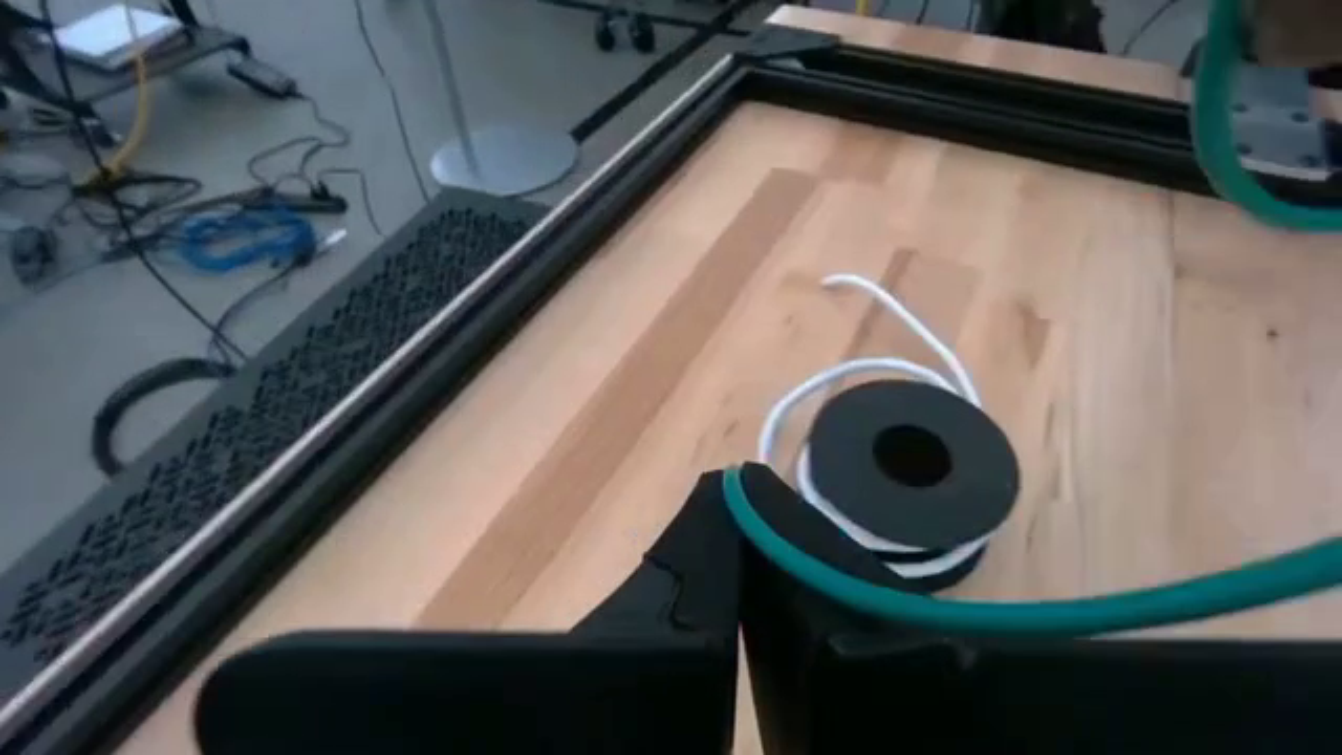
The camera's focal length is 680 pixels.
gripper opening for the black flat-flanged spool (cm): 6.6
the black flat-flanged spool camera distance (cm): 23.1
